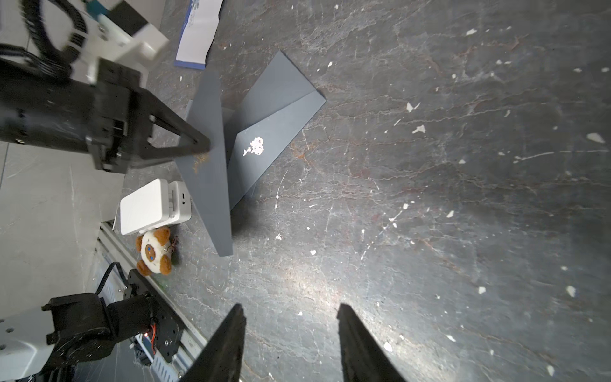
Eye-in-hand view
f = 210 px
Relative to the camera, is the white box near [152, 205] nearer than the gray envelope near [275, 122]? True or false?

false

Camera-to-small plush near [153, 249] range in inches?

~14.7 inches

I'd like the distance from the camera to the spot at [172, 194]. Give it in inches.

~14.7 inches

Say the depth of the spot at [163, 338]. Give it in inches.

~14.8 inches

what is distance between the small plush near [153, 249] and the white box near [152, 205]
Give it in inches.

~3.0 inches

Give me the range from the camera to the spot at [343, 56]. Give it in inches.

~10.2 inches

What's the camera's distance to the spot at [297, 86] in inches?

~11.3 inches

